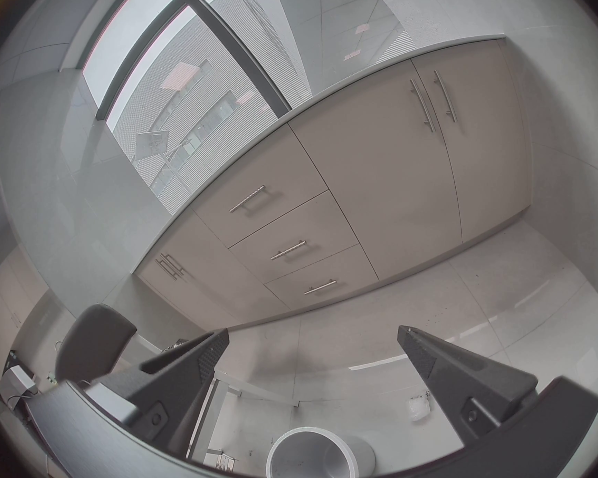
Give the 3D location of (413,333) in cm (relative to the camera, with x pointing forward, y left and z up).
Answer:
(7.1, -5.6, -4.6)

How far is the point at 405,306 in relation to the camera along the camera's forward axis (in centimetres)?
63.9

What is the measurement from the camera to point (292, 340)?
2.785 feet

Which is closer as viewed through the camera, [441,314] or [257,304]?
[441,314]

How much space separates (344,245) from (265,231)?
0.28m

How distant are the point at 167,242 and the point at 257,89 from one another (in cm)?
85.3

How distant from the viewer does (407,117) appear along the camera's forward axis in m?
0.37

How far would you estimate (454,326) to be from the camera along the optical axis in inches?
17.82

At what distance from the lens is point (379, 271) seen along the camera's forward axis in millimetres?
664

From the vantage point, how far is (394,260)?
0.62 meters

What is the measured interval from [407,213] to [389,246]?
138 mm

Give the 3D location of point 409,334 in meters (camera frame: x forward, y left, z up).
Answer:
(0.072, -0.054, -0.047)

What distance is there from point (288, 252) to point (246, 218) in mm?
189

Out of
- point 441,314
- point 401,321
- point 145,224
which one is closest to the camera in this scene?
point 441,314

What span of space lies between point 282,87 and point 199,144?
583mm

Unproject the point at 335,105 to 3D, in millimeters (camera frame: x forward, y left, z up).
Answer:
(382, -90, 339)

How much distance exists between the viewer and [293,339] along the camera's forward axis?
84.7cm

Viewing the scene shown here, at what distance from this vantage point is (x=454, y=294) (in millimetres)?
534

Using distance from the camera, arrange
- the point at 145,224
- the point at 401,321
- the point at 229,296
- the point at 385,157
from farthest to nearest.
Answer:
1. the point at 145,224
2. the point at 229,296
3. the point at 401,321
4. the point at 385,157

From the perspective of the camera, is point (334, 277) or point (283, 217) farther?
point (334, 277)

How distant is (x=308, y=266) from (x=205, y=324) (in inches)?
36.58

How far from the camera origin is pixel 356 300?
2.704 ft
